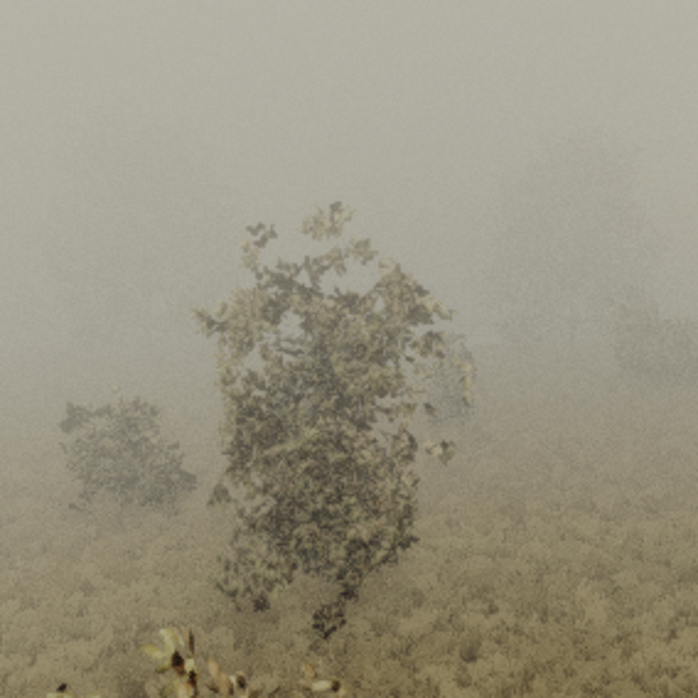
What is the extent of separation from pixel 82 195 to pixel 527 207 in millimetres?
32642

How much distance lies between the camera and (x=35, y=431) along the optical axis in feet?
108

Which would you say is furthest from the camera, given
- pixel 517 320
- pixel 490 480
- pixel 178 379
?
pixel 517 320

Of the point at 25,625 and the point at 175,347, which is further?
the point at 175,347

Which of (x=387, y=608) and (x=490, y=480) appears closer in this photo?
(x=387, y=608)

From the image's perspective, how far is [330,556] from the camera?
41.0 ft

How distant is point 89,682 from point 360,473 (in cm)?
466

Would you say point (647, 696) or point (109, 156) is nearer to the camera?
point (647, 696)

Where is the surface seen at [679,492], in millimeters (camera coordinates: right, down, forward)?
(8503, 3595, 20097)

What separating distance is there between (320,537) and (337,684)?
670 cm

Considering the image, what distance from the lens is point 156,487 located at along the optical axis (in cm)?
2114

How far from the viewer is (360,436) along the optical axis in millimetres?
13161

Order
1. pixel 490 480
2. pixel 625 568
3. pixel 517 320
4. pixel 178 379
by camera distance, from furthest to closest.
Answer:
pixel 517 320 → pixel 178 379 → pixel 490 480 → pixel 625 568

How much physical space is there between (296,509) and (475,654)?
3.63m

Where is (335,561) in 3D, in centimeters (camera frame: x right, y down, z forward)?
(-14, 321, 1287)

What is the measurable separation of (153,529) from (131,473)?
7.14 ft

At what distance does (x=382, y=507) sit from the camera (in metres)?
12.4

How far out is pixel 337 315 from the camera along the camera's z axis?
1203 centimetres

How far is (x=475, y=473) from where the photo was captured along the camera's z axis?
22378 mm

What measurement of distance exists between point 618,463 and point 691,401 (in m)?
12.1
